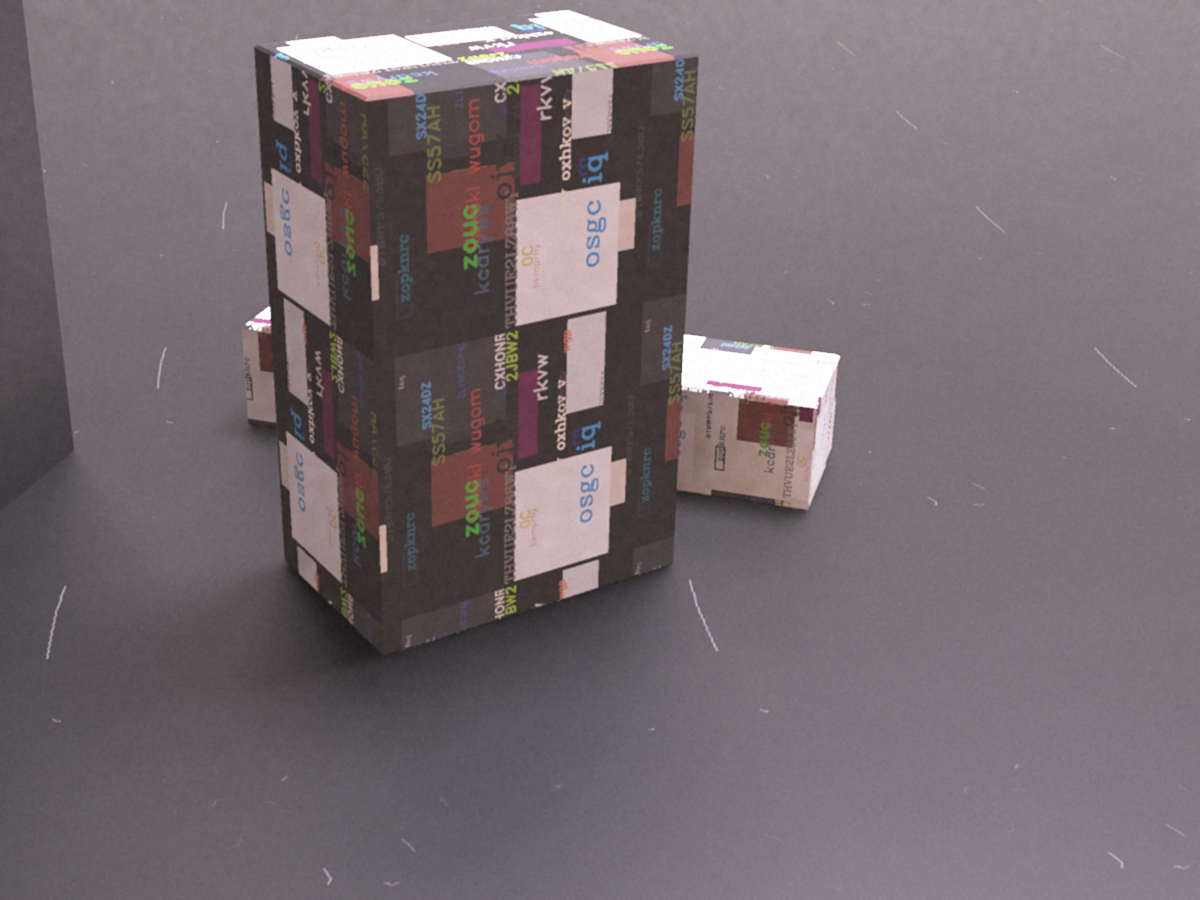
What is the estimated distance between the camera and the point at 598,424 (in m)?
0.507

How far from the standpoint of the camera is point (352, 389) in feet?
1.544

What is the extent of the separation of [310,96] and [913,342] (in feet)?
1.123

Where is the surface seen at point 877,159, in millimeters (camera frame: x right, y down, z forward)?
(153, -161, 966)

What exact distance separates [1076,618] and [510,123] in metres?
0.226

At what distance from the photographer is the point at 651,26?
1.262 meters

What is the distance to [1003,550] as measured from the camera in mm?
562

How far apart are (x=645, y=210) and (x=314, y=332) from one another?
0.098 m

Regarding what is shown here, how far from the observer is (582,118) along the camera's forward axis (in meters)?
0.464

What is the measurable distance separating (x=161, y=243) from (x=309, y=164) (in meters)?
0.370

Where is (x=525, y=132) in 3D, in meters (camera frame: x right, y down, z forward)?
(-0.019, -0.083, 0.455)

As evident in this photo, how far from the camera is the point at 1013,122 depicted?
104.5cm

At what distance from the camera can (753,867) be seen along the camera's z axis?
0.416 meters

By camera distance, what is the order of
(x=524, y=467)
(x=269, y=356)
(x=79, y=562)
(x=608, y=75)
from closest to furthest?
(x=608, y=75)
(x=524, y=467)
(x=79, y=562)
(x=269, y=356)

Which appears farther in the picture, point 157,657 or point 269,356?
point 269,356

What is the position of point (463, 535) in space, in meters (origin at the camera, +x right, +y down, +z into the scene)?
(-0.039, 0.024, 0.494)

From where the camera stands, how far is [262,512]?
57.2cm

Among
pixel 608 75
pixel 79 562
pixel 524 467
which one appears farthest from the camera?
pixel 79 562

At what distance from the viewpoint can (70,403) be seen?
645mm

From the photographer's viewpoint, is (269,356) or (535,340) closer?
(535,340)

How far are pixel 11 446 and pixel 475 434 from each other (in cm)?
18.0

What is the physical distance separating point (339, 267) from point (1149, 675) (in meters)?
0.254
